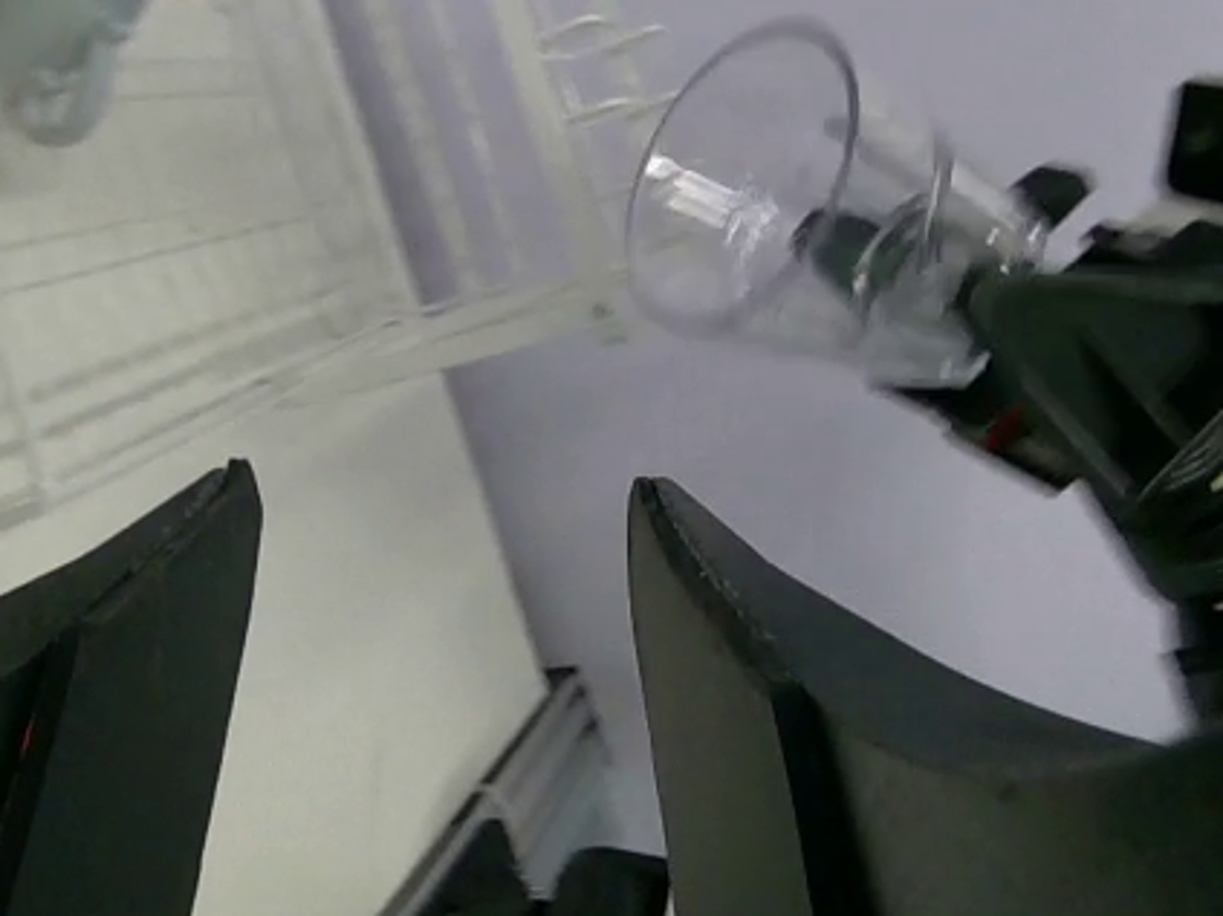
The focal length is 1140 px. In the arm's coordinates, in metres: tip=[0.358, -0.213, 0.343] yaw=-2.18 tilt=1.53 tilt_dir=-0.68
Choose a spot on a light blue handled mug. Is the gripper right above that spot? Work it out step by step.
Light blue handled mug: pixel (36, 24)
Where the gripper would land: left of the picture
Error right in the picture ≈ 0.043 m
Error up in the picture ≈ 0.286 m
Picture right, in the arm's axes = (cos(yaw), sin(yaw)) = (cos(-2.18), sin(-2.18)) = (-0.572, -0.820)
Picture up, in the arm's axes = (-sin(yaw), cos(yaw)) = (0.820, -0.572)
Move = error right · picture right + error up · picture up = 0.043 · (-0.572, -0.820) + 0.286 · (0.820, -0.572) = (0.210, -0.199) m
New position = tip + move = (0.358, -0.213) + (0.210, -0.199) = (0.568, -0.412) m
Length of the move = √(0.210² + (-0.199)²) = 0.289 m
Lined up (within 0.02 m)? 0.289 ≥ 0.02, so no
